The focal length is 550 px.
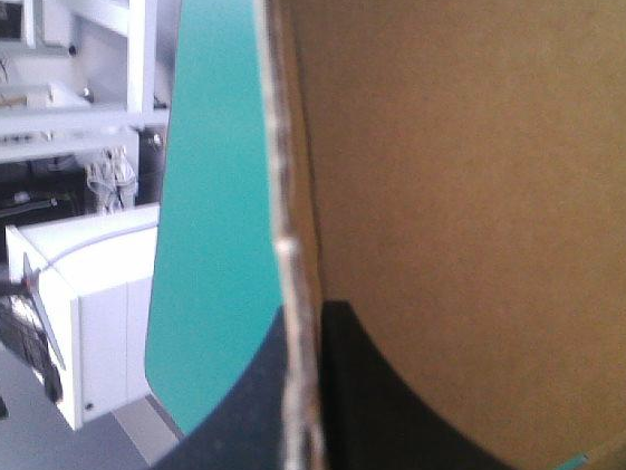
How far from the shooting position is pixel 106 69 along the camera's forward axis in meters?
2.027

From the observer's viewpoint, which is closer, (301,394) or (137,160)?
(301,394)

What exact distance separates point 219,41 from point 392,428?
44.6 cm

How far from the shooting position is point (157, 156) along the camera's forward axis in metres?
1.931

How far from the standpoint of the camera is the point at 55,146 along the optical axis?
1671mm

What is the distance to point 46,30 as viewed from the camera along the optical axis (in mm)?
2372

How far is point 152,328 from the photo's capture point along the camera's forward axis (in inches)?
25.97

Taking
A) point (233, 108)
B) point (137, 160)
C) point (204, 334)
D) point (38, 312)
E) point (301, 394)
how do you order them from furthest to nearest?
point (137, 160) > point (38, 312) > point (204, 334) > point (233, 108) > point (301, 394)

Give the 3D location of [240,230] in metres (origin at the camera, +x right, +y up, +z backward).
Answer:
(-0.065, 0.004, -0.495)

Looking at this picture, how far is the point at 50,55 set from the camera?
2224 mm

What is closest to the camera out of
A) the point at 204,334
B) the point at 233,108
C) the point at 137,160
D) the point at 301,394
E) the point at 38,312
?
the point at 301,394

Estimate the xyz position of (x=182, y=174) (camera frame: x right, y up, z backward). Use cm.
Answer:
(-13.1, 6.1, -55.1)

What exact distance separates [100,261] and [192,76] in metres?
1.073

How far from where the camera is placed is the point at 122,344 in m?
1.447

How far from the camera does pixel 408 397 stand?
82 millimetres

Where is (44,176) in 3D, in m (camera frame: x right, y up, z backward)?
(-1.012, 0.220, -2.080)

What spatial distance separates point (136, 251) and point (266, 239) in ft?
3.784

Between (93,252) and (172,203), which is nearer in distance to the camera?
(172,203)

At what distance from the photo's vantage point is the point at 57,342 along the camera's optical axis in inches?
55.44

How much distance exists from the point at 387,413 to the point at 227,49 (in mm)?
432

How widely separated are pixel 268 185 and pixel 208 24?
0.155 m

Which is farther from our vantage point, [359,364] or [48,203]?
[48,203]

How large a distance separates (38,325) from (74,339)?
173 millimetres
